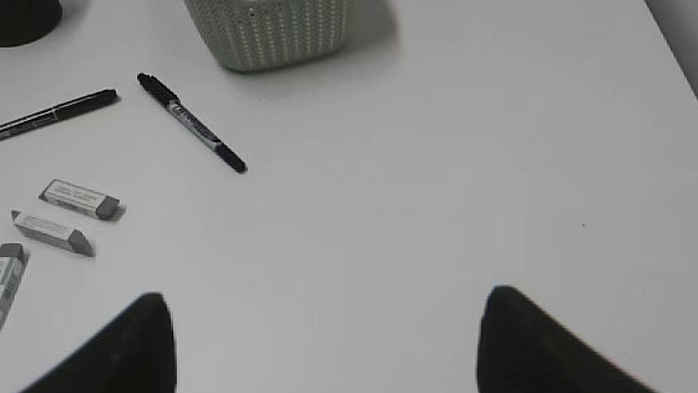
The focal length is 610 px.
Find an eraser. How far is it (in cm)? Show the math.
Location: (38, 228)
Edges: (13, 221), (90, 245)
Apparent span = √((90 − 13)² + (245 − 221)²) = 81 px
Physical span ≈ 5.6 cm
Depth = focal length × physical span / apparent span = 610 × 5.6 / 81 = 42.2 cm
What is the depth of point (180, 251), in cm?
41.4
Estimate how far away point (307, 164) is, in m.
0.454
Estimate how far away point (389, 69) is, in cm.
51.0
